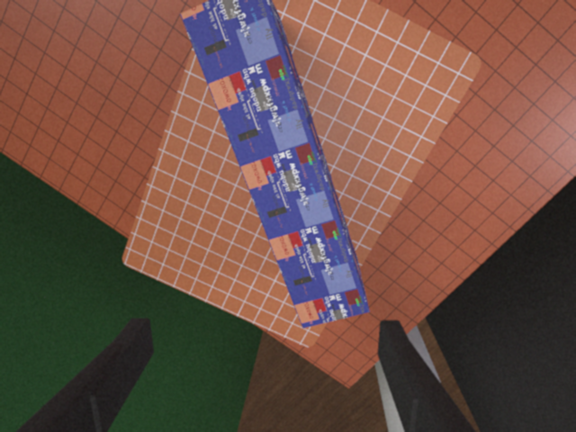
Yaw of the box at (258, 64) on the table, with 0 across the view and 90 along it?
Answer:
70 degrees
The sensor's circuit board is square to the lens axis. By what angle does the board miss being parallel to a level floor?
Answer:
19 degrees
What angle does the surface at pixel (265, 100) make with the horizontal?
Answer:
0 degrees
